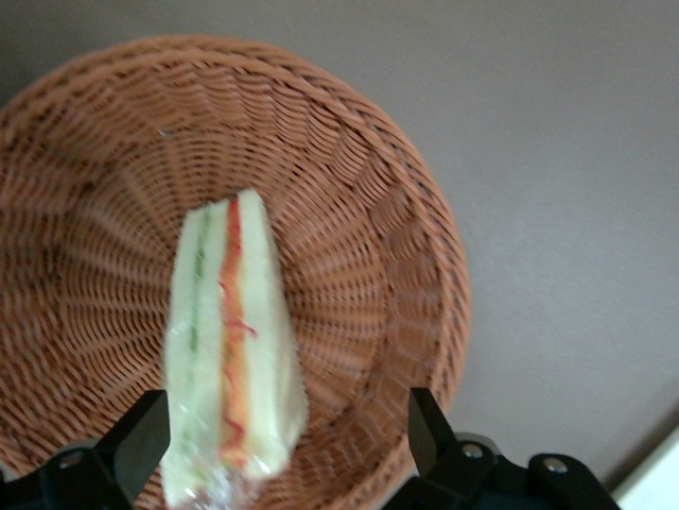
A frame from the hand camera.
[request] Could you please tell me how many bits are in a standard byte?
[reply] Eight bits
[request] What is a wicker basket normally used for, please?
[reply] Holding or carrying things
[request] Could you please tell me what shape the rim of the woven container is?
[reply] Round
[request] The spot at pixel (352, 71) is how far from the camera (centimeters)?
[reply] 25.6 cm
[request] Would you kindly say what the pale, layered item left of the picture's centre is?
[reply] A wrapped sandwich
